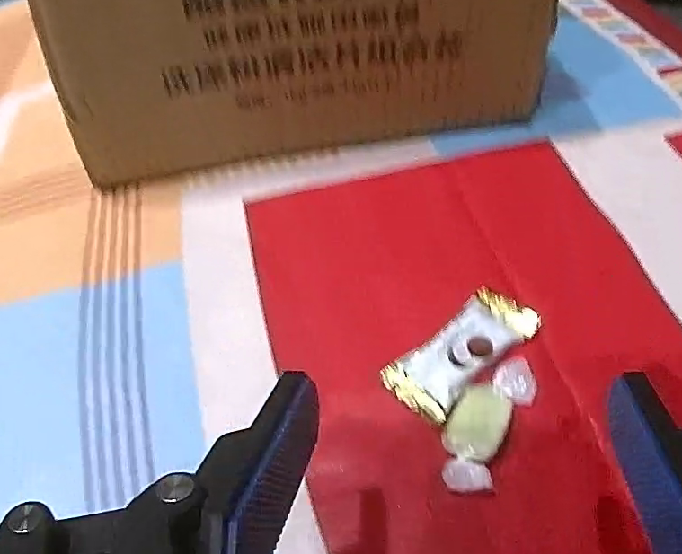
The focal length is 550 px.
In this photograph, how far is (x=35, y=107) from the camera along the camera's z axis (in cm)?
32.7

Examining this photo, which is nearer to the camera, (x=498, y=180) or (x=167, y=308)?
(x=167, y=308)

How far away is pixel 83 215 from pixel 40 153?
78 mm

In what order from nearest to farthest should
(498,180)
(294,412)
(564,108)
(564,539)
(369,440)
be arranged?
(294,412) < (564,539) < (369,440) < (498,180) < (564,108)

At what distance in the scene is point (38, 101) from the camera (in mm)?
331

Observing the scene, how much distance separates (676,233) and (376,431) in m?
0.166

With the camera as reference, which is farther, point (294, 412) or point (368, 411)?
point (368, 411)

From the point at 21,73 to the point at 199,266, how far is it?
0.280 meters

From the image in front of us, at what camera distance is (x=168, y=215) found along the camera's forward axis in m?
0.251

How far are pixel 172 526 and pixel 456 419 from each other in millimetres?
116

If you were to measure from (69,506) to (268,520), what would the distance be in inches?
4.84

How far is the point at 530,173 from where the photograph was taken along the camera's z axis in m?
0.253

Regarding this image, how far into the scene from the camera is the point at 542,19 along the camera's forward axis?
8.70 inches

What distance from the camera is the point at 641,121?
276mm

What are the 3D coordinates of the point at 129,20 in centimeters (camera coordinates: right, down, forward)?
(-9.0, -9.9, 19.4)

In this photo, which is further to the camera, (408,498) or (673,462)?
(408,498)

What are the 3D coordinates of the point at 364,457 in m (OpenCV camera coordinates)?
(0.006, 0.059, 0.175)

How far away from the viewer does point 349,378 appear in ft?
0.638

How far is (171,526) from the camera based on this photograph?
75mm

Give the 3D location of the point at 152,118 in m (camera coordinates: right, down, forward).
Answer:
(-0.088, -0.069, 0.233)

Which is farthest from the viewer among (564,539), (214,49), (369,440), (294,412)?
(214,49)

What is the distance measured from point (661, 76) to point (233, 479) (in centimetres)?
35.9

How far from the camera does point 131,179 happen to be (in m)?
0.259
